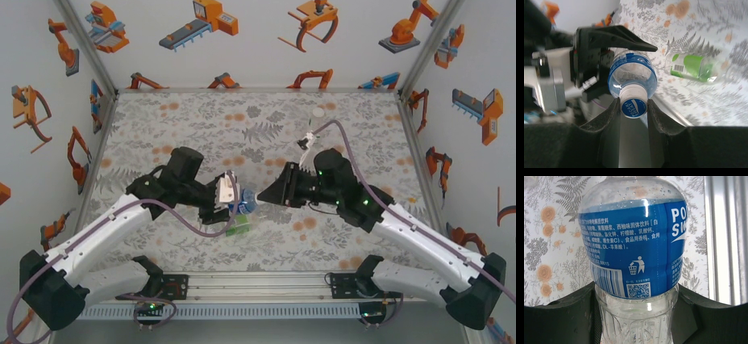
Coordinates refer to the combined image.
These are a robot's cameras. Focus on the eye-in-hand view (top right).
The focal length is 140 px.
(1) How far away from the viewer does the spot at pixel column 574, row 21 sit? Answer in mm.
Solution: The depth is 622 mm.
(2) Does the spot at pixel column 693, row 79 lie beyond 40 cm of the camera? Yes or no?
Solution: No.
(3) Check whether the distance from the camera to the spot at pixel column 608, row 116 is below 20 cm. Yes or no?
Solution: Yes.
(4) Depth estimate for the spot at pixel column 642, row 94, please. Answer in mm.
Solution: It's about 139 mm away.
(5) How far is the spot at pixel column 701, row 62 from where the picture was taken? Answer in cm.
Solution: 27.6 cm.
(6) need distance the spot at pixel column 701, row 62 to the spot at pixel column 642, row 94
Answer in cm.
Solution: Looks like 19.3 cm.
